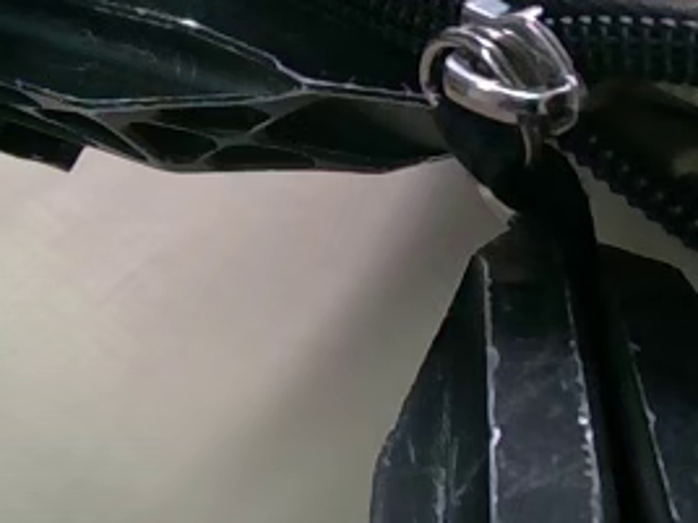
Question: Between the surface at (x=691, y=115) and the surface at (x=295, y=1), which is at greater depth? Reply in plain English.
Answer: Of the surface at (x=691, y=115) and the surface at (x=295, y=1), the one farther from the camera is the surface at (x=295, y=1).

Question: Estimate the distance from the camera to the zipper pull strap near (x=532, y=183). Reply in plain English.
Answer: The camera's distance to the zipper pull strap near (x=532, y=183) comes out to 84 mm.

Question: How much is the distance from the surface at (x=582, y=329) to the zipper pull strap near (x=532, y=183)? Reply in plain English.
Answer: The Euclidean distance from the surface at (x=582, y=329) to the zipper pull strap near (x=532, y=183) measures 15 mm.

